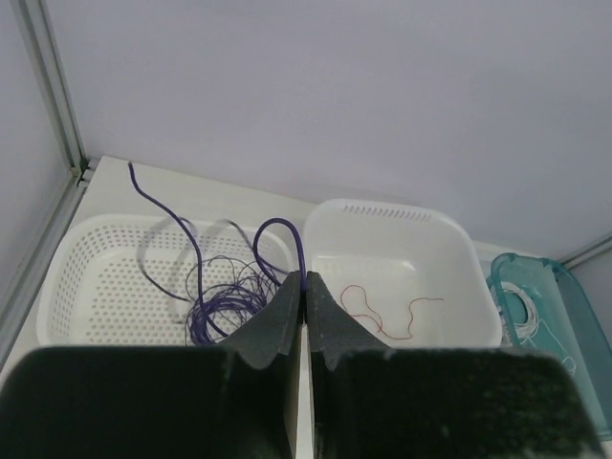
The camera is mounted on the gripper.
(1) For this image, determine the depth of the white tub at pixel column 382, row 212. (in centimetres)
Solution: 69.4
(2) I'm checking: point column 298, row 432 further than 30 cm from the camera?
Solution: Yes
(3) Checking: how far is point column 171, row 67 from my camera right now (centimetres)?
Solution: 57.4
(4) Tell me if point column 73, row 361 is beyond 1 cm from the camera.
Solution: Yes
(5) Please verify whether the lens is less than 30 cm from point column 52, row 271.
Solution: No
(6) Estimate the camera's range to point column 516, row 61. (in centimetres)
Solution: 53.4
